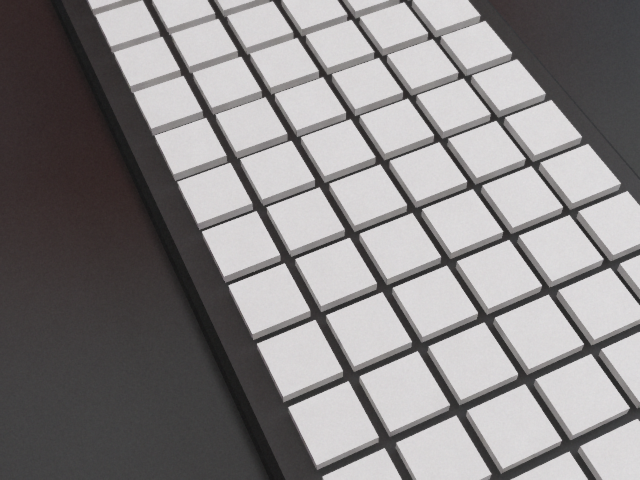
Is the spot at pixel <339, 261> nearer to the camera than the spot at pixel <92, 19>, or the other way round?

the spot at pixel <339, 261>

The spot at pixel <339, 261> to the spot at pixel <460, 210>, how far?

37 mm

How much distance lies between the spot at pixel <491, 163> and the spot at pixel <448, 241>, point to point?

30 mm

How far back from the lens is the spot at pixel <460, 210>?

260 mm

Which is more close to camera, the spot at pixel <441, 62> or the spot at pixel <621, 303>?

the spot at pixel <621, 303>

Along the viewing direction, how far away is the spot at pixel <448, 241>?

254 mm

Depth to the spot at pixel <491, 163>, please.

270 mm

